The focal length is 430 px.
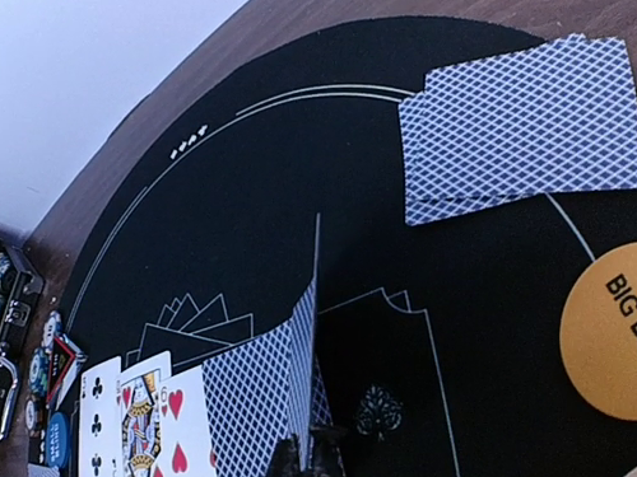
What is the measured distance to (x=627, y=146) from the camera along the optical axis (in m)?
0.110

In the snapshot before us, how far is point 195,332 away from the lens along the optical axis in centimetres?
20.9

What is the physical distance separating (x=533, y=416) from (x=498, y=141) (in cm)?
9.2

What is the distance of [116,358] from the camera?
25.0cm

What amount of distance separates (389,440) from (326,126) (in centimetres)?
14.3

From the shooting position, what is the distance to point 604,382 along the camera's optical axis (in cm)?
9.3

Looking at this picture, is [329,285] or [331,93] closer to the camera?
[329,285]

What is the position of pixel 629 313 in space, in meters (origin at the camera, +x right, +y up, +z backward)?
(0.084, -0.021, -0.095)

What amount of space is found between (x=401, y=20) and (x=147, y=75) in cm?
29.6

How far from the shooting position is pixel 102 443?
0.227m

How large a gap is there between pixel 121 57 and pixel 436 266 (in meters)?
0.379

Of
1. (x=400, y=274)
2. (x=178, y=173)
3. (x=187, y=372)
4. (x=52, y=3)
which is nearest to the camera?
(x=400, y=274)

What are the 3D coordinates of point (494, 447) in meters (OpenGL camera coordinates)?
(0.051, -0.060, -0.108)

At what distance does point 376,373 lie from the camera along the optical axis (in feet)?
0.463

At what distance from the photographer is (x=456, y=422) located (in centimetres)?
11.8

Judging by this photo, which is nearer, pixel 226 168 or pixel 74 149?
pixel 226 168

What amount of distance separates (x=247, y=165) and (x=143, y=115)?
0.729 ft

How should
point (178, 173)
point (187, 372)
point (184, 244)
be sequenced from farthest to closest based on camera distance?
point (178, 173)
point (184, 244)
point (187, 372)

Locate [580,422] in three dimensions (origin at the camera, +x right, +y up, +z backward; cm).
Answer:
(7.1, -5.0, -9.6)

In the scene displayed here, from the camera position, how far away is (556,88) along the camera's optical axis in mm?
133

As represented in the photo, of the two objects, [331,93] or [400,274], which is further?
[331,93]

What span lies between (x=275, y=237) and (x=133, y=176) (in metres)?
0.204

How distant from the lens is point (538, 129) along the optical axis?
13.4 centimetres
